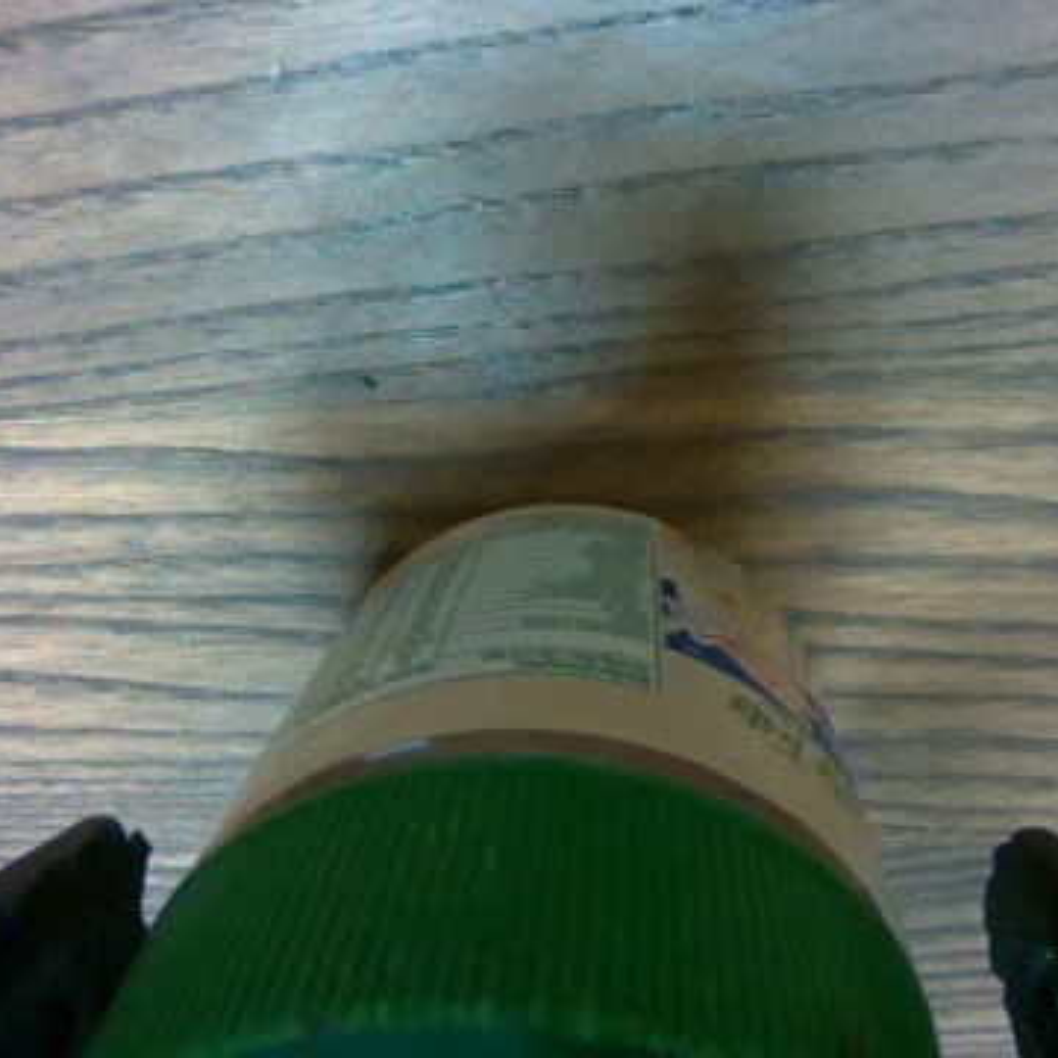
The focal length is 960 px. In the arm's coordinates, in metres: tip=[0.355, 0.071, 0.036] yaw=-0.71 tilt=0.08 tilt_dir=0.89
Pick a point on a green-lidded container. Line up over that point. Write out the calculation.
Green-lidded container: at (536, 865)
Going straight down, the gripper lands at: (592, 664)
Gap right in the image ~ -0.002 m
Gap up in the image ~ 0.026 m, after correcting for the viewing angle (in raw pixels, the point is below the landing spot)
Image right, in the arm's axes = (cos(yaw), sin(yaw)) = (cos(-0.71), sin(-0.71)) = (0.758, -0.652)
Image up, in the arm's axes = (-sin(yaw), cos(yaw)) = (0.652, 0.758)
Move = gap right * image right + gap up * image up = -0.002 * (0.758, -0.652) + 0.026 * (0.652, 0.758) = (0.015, 0.021) m
New position = tip + move = (0.355, 0.071) + (0.015, 0.021) = (0.370, 0.092) m
Distance to move = sqrt(0.015**2 + 0.021**2) = 0.026 m
Already lined up (within 0.02 m)? 0.026 >= 0.02, so no
